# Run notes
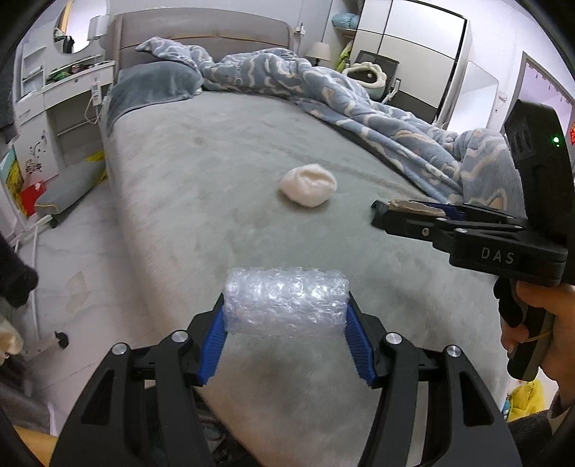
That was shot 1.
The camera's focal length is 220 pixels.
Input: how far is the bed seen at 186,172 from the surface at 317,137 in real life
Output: 32.0 cm
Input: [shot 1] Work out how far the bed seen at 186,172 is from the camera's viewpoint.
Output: 29.6 cm
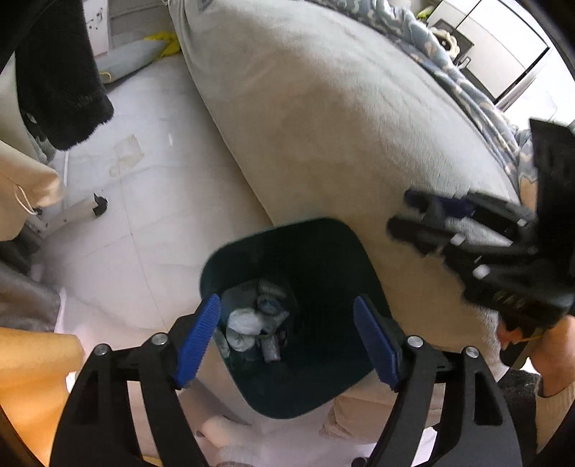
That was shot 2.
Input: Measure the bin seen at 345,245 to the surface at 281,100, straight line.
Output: 24.7 cm
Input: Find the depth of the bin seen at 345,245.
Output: 30.6 cm
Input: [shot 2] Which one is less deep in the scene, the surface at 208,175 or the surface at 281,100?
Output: The surface at 281,100
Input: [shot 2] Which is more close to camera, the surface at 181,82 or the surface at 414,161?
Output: The surface at 414,161
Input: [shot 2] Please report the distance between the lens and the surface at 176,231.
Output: 49.6 cm
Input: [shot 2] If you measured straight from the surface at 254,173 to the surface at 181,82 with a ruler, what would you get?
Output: 66.9 cm
